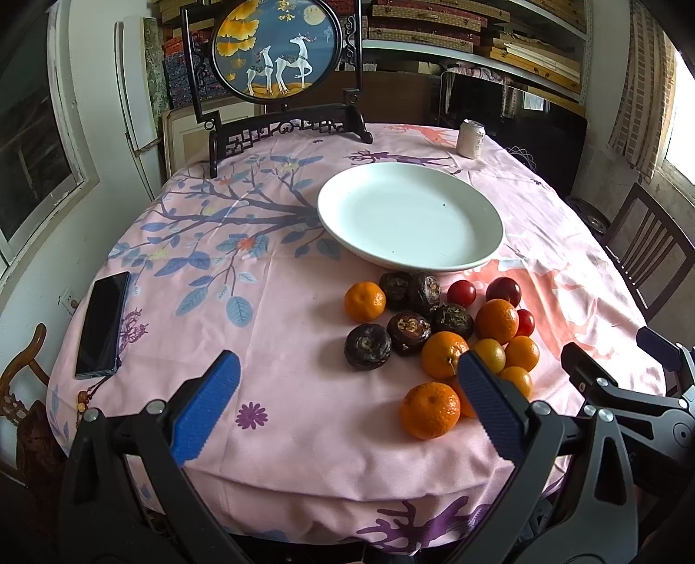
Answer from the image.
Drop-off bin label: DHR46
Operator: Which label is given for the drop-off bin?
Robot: DHR46
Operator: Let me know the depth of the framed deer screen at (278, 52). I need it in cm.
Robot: 41.8 cm.
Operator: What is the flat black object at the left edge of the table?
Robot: A smartphone
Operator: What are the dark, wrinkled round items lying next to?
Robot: They are lying next to the orange and red fruits on the table.
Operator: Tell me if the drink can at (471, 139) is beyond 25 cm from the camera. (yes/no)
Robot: Yes.
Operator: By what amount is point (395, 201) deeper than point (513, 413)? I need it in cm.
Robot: 32.6 cm.
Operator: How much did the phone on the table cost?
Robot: The photo can't tell us what the phone cost.
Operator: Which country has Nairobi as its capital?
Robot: Nairobi is the capital of Kenya.
